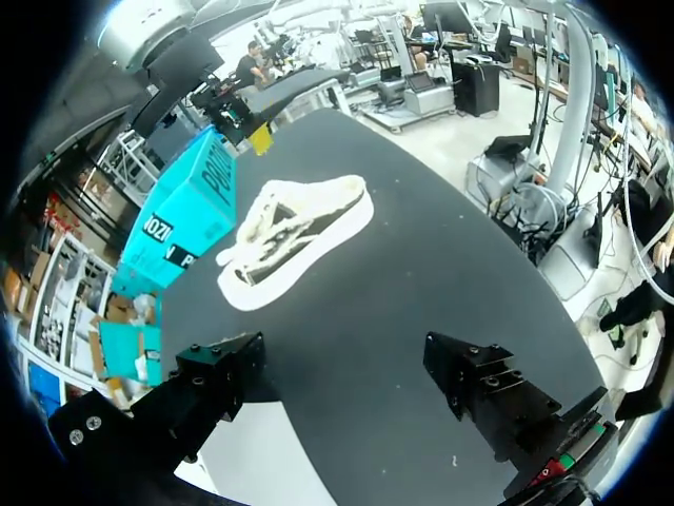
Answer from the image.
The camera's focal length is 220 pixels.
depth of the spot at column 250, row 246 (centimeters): 26.2
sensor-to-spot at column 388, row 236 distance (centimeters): 29.8
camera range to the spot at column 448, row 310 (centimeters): 22.4
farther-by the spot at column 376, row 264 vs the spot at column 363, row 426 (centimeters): 9.5
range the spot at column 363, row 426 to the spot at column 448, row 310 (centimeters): 15.8
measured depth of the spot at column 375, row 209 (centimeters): 33.0
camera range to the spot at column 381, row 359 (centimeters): 22.2
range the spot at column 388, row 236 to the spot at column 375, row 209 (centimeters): 5.7
